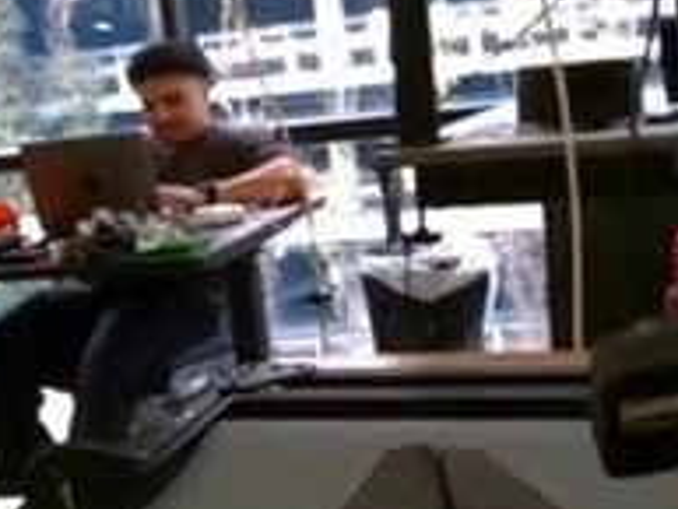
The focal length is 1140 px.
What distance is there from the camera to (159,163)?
108.37 inches

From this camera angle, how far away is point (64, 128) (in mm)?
3396

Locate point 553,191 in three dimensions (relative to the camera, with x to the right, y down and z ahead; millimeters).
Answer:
(219, -64, 1186)

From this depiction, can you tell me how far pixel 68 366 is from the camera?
8.836ft

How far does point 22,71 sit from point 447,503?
11.420 ft

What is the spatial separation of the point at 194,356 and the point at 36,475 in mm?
1802

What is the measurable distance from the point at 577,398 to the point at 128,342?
1751 mm

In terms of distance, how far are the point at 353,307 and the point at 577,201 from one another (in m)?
2.076

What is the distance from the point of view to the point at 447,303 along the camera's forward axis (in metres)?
3.348

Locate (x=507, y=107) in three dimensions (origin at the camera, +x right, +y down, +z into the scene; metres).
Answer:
(0.201, -0.175, 1.385)

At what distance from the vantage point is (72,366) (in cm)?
269.5

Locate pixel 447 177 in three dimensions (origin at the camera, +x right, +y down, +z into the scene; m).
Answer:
(0.115, -0.081, 1.233)

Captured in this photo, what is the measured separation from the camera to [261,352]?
2.548 meters

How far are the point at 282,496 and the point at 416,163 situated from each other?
2.037 ft

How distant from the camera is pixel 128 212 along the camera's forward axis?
2442 mm

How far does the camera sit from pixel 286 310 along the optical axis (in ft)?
9.749

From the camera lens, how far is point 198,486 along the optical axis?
2.335 feet

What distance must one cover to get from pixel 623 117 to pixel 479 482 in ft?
3.903
